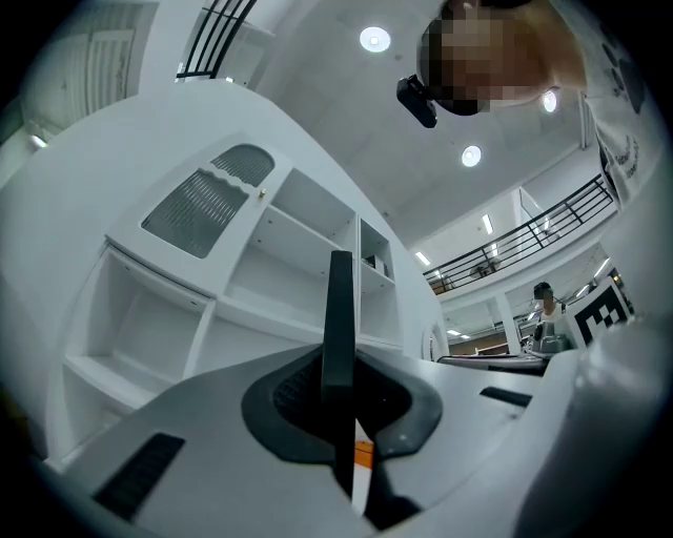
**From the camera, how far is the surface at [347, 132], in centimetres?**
295.5

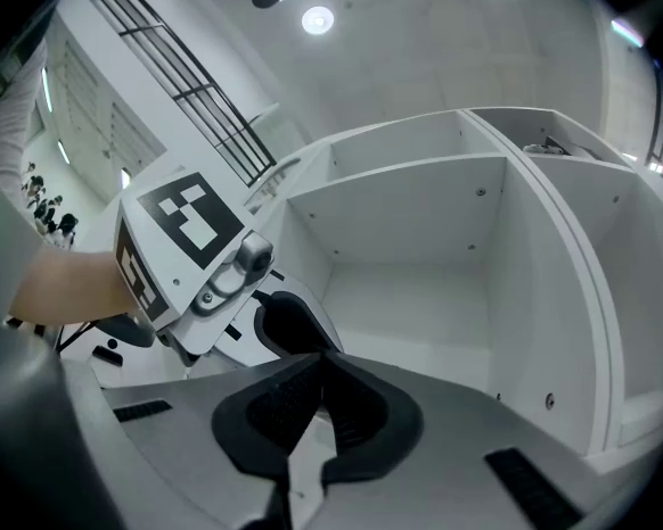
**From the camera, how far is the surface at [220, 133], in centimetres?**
187.3

